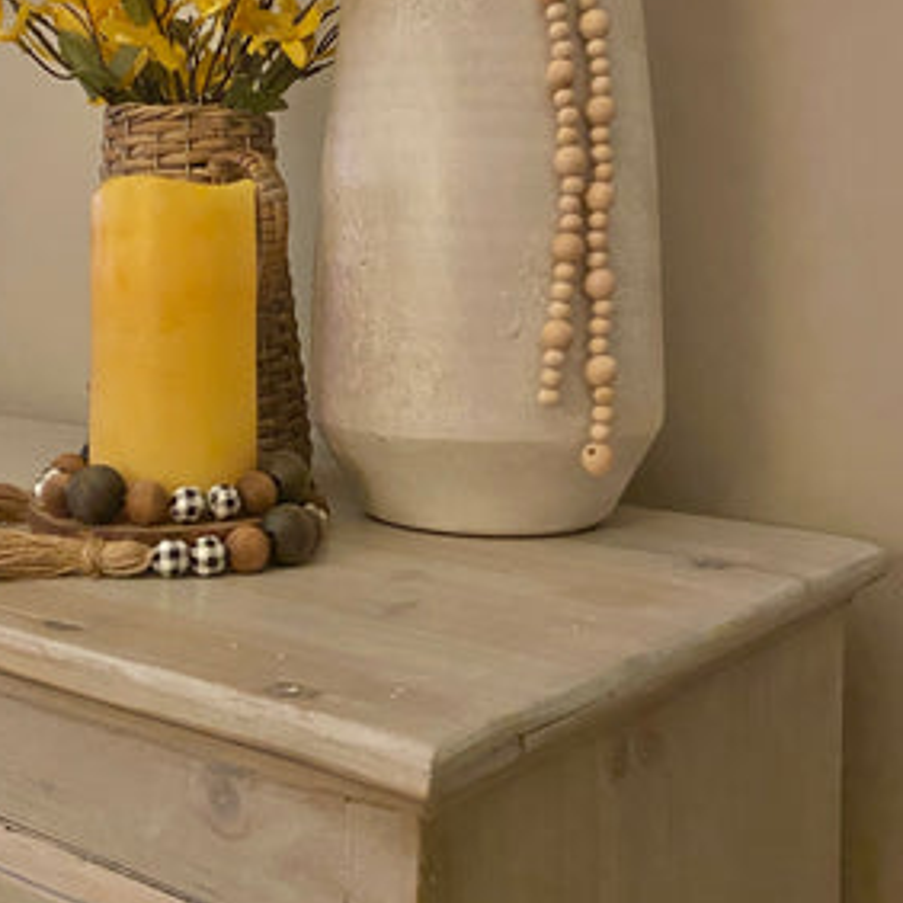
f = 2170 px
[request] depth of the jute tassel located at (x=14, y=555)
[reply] Around 1001 millimeters
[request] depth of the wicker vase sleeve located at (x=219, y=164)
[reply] Around 1134 millimeters
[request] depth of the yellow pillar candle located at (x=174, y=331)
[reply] Around 1056 millimeters
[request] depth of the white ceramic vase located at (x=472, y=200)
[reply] Around 1060 millimeters
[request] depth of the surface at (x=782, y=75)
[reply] Around 1198 millimeters
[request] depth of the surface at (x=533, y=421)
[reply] Around 1052 millimeters
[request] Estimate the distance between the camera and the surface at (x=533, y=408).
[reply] Around 1052 millimeters
